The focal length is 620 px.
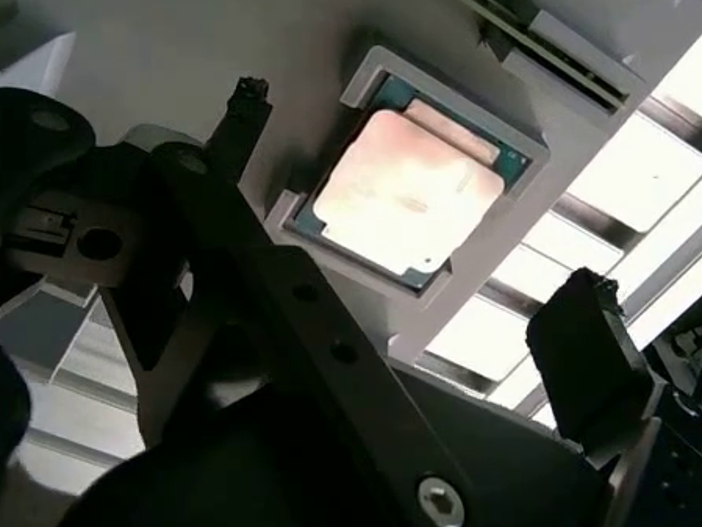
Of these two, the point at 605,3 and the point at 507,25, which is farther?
the point at 605,3

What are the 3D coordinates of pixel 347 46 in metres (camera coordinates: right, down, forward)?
(-0.001, -0.057, 0.161)

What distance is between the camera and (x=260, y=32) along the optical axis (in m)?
0.16

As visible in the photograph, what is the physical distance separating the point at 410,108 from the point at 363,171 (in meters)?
0.02

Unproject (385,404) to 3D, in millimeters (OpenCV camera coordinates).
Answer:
(4, 16, 73)

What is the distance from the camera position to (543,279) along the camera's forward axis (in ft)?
0.70

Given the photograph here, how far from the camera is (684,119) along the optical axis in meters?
0.18

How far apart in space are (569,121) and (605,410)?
0.09 m

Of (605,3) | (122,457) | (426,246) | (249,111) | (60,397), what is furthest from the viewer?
(122,457)

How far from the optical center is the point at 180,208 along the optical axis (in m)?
0.09

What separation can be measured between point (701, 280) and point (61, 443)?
0.26 m

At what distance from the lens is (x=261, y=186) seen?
0.610ft

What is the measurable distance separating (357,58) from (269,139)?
0.113ft

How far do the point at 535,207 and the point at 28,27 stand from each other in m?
0.15

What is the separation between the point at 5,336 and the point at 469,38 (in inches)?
6.09

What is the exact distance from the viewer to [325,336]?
0.259ft

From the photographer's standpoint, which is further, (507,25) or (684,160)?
(684,160)

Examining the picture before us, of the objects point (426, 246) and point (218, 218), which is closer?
point (218, 218)

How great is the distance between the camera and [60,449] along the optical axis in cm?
27.3

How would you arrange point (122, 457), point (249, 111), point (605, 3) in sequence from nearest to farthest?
point (249, 111) → point (605, 3) → point (122, 457)

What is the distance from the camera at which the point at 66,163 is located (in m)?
0.10

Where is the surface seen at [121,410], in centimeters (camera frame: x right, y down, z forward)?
(-9.3, 5.9, 25.6)

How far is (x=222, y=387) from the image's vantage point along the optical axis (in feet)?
0.31
